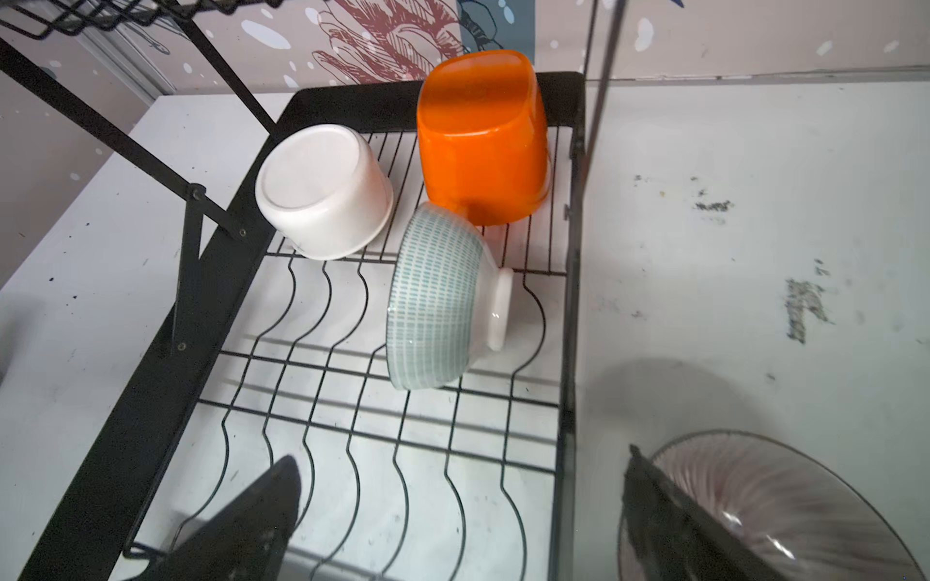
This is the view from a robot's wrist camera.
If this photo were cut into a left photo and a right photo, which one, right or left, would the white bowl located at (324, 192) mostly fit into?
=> Left.
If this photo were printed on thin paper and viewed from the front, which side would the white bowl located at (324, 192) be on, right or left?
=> Left.
